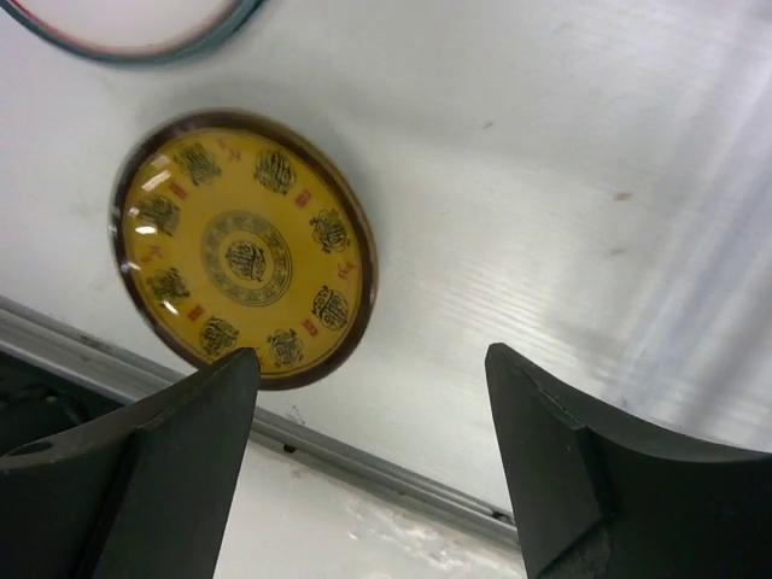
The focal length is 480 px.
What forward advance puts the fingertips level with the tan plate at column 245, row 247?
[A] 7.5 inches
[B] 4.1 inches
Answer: B
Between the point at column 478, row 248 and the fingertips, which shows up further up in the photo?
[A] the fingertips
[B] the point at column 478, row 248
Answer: B
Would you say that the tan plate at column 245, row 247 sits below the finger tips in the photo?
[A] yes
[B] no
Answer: B
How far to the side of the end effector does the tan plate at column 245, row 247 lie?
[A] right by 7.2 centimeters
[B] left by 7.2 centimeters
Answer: B
